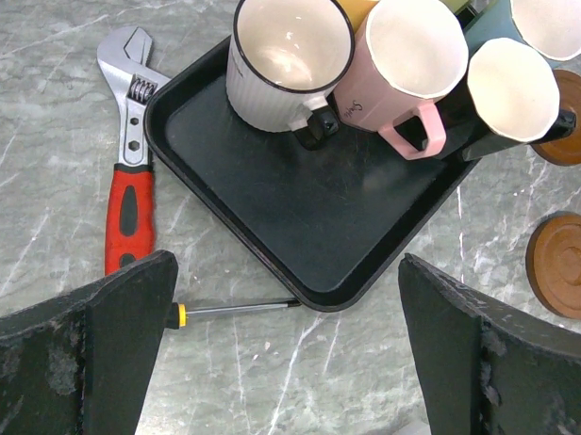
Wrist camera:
[request] Measured only along the gripper's pointing direction, how far away from the fingertips is the tray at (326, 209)? (in mm)
[reply] 157 millimeters forward.
[request] Is the red-handled wrench located on the left relative to the gripper in this image?
[reply] yes
[request] How far must you still advance to be level with the pink cup? (in mm)
[reply] Around 197 millimeters to go.
[request] Looking at the gripper, is the tray off to its left or its right?
[reply] Hmm, right.
[request] I need to center on the pink cup. Shift left or right?
[reply] right
